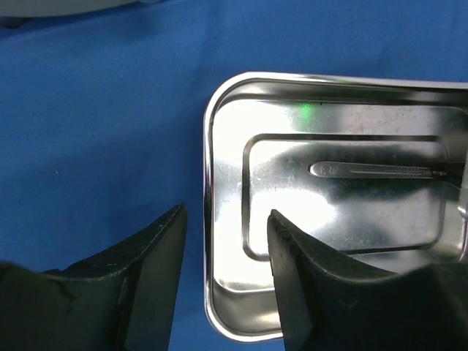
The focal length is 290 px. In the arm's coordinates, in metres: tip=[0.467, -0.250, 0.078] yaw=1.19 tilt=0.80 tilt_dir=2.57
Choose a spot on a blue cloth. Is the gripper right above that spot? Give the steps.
Blue cloth: at (106, 91)
Where the gripper would land: (211, 197)
Offset right in the image ≈ -0.068 m
Offset up in the image ≈ 0.070 m
Image right, in the arm's axes = (cos(yaw), sin(yaw)) = (cos(1.19), sin(1.19)) = (0.372, 0.928)
Image up, in the arm's axes = (-sin(yaw), cos(yaw)) = (-0.928, 0.372)
Move = offset right · image right + offset up · image up = -0.068 · (0.372, 0.928) + 0.070 · (-0.928, 0.372) = (-0.090, -0.037) m
New position = tip + move = (0.467, -0.250) + (-0.090, -0.037) = (0.377, -0.287) m
Distance to move = √((-0.090)² + (-0.037)²) = 0.097 m
Lined up (within 0.02 m)? 0.097 ≥ 0.02, so no
